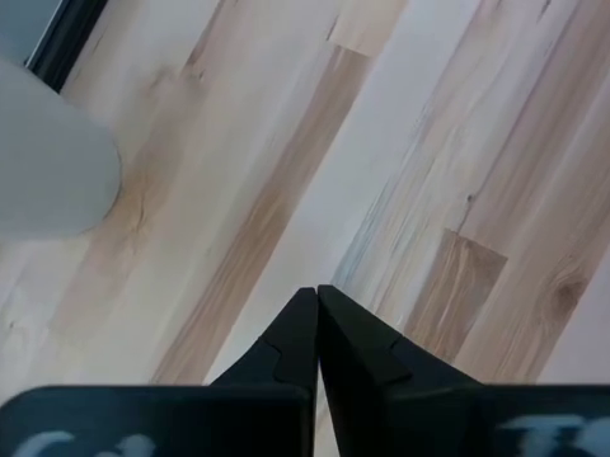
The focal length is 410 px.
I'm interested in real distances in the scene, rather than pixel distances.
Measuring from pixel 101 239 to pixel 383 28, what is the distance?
0.253 m

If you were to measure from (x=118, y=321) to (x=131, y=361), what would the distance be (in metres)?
0.030

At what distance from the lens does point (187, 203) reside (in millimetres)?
293

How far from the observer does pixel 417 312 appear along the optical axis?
259mm

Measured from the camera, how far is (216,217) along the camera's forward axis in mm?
288

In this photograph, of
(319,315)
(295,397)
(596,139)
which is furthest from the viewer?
(596,139)

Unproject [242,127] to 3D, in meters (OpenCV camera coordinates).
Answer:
(-0.045, -0.072, 0.293)

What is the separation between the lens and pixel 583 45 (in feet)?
0.864

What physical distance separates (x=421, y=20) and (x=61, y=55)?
0.894ft

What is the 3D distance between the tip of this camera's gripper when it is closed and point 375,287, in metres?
0.162

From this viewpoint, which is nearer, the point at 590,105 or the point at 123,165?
the point at 590,105

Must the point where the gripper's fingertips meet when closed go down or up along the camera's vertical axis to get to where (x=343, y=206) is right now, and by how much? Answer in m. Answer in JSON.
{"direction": "up", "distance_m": 0.035}

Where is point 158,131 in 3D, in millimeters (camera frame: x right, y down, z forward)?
(-111, -73, 303)

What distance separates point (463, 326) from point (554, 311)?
2.02 inches

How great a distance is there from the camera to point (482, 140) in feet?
0.872

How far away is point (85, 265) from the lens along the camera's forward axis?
300 millimetres

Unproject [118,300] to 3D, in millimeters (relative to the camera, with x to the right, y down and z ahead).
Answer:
(-137, 53, 292)

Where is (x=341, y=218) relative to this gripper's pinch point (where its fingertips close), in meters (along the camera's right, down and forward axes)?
(0.021, -0.026, 0.164)

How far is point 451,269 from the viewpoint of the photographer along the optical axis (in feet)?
0.851

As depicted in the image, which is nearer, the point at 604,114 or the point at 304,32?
the point at 604,114

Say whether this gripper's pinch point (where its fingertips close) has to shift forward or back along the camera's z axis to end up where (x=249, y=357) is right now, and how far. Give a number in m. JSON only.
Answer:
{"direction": "back", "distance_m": 0.044}

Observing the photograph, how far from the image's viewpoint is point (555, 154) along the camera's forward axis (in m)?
0.258

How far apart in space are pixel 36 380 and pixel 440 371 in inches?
13.24

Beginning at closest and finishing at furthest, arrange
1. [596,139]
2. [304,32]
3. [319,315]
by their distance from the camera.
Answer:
[319,315], [596,139], [304,32]

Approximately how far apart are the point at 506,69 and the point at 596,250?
12.3cm

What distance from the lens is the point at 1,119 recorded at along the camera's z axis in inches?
7.15

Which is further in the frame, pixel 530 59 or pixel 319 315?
pixel 530 59
